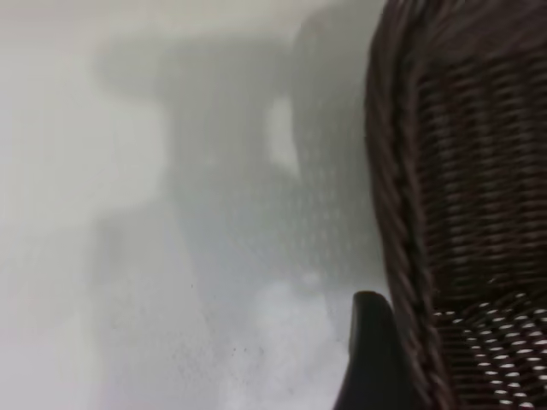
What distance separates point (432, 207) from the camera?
0.937 feet

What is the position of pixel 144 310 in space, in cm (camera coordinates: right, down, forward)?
(-7.3, 5.4, 28.7)

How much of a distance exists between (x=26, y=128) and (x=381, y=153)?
0.589 feet

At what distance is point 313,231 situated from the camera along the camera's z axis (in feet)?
0.965

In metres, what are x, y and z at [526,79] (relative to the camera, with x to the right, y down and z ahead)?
(0.131, -0.070, 0.281)

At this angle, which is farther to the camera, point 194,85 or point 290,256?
point 290,256

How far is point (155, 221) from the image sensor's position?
0.279 metres

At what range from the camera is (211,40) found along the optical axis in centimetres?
26.8

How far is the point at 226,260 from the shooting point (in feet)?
0.948

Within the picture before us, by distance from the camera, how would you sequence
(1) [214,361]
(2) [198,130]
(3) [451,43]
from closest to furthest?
(3) [451,43], (2) [198,130], (1) [214,361]

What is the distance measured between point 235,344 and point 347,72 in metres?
0.163

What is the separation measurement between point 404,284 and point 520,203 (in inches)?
5.08

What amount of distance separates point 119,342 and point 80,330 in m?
0.021

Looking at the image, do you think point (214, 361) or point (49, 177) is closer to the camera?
point (49, 177)

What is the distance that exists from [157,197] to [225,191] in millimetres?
36

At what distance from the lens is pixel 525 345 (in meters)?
0.267

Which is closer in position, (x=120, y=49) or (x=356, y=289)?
(x=120, y=49)

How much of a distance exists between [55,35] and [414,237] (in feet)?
0.639

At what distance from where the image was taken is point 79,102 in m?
0.264

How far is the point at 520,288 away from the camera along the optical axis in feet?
0.974

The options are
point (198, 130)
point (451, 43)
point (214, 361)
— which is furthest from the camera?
point (214, 361)

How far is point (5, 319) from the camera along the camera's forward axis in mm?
276

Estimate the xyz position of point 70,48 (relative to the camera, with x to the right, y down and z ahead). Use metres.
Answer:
(-0.102, -0.080, 0.258)
